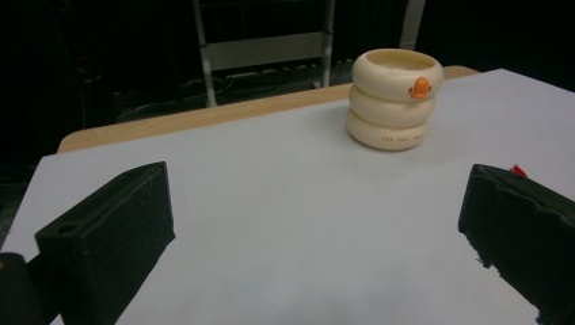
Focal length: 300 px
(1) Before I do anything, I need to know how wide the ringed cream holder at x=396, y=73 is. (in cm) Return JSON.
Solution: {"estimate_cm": 9.7}
